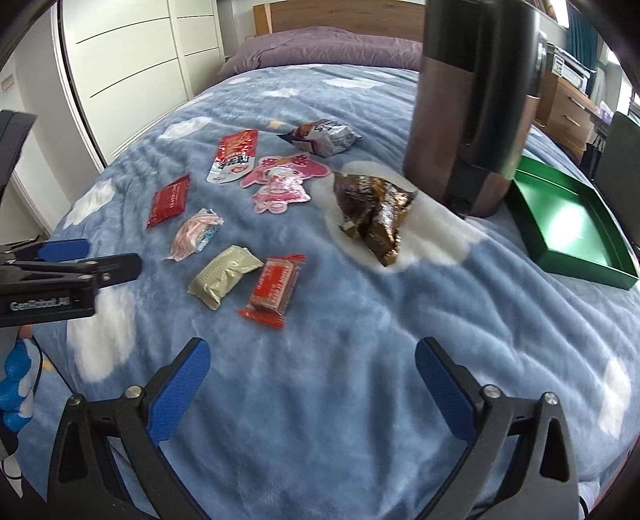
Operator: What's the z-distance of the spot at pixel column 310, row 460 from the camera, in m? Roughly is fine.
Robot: 0.12 metres.
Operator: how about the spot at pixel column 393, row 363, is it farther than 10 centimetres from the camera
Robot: Yes.
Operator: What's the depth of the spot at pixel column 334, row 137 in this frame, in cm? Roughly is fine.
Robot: 27 centimetres.
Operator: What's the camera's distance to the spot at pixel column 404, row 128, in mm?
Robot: 342 millimetres.
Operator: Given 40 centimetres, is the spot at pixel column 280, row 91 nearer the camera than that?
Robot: No.
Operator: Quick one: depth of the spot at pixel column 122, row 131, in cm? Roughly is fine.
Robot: 72 centimetres.
